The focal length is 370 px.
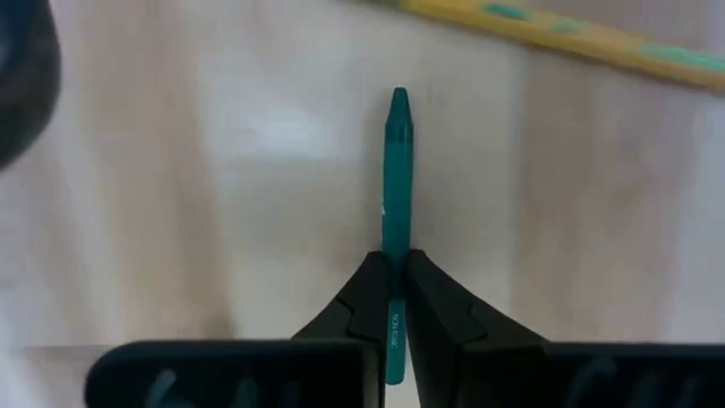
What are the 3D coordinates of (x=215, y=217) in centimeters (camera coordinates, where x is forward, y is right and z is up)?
(11.0, -4.5, -0.3)

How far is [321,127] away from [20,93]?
0.085 meters

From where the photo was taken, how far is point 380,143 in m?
0.100

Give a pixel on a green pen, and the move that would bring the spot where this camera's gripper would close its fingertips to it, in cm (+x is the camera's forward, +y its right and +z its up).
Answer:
(395, 194), offset (-1.2, -0.2, 2.3)

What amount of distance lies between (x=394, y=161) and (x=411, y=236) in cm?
2.4

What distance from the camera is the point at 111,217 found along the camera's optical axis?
113mm

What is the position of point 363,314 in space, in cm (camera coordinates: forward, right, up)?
(6.8, 0.0, -2.0)

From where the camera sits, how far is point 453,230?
10.5 cm

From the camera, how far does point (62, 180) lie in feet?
0.365

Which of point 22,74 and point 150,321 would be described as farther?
point 150,321

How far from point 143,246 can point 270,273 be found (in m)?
0.041

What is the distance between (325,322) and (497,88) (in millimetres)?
71

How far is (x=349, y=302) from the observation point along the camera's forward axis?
0.073m

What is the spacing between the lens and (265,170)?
0.105 metres

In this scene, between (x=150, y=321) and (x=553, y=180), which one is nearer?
(x=553, y=180)

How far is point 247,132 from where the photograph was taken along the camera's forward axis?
4.03 inches

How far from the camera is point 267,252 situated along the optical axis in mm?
112
